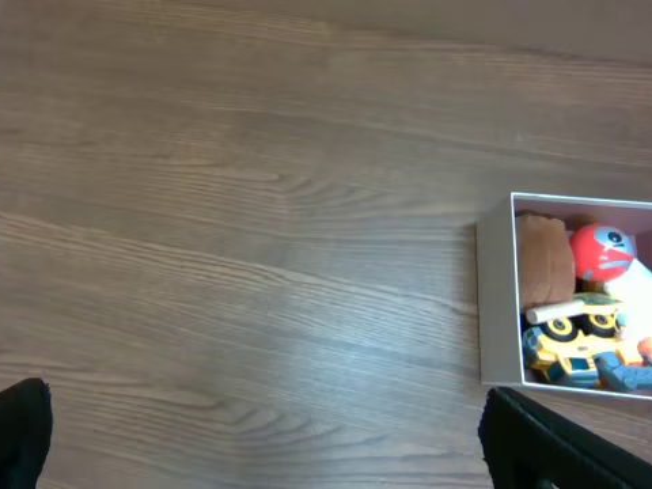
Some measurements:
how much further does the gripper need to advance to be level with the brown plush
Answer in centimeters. 31.6 cm.
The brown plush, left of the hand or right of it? Right.
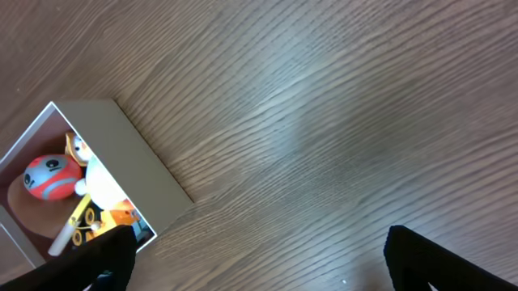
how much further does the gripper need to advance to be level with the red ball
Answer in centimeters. 20.0 cm.
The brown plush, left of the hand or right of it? Left.
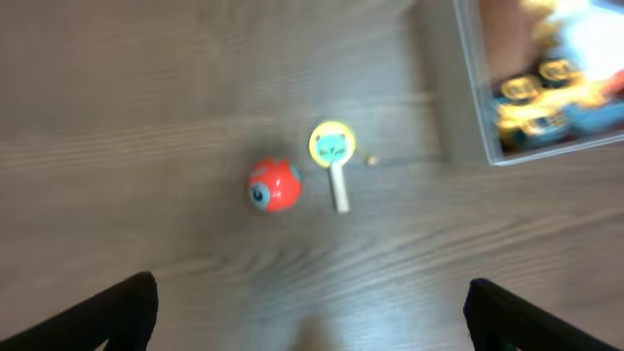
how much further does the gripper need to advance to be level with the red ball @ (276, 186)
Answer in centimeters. 20.8 cm.
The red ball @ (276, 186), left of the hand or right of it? Left.
